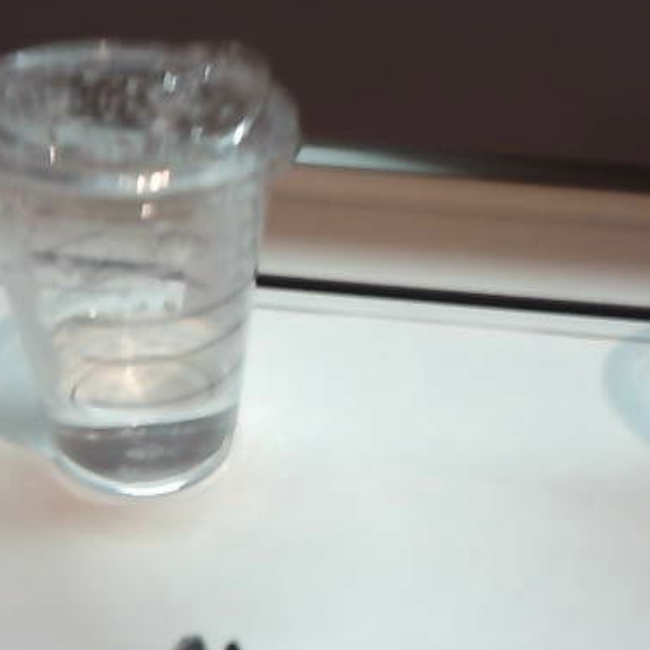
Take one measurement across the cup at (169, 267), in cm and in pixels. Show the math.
Physical size ≈ 13.4 cm
Edges: (84, 42), (232, 434)
Apparent size = √((232 - 84)² + (434 - 42)²) = 419 px
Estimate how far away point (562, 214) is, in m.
0.45
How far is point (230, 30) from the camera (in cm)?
42.2
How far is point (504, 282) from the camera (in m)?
0.39
